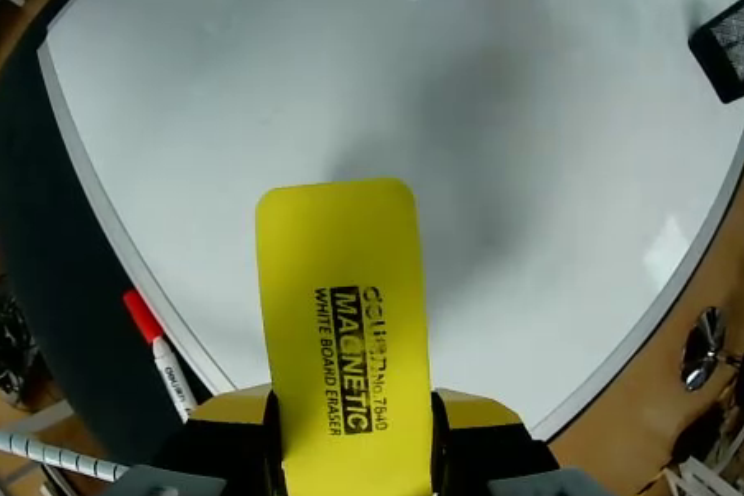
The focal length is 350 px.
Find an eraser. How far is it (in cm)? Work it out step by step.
Location: (346, 332)
Endpoints: (267, 354), (426, 341)
Size in the image = √((426 − 267)² + (354 − 341)²) = 160 px
Physical size ≈ 4.7 cm
Depth = focal length × physical size ÷ size in the image = 350 × 4.7 ÷ 160 = 10.3 cm
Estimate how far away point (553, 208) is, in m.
0.181
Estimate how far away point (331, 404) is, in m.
0.094
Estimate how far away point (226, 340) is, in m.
0.194
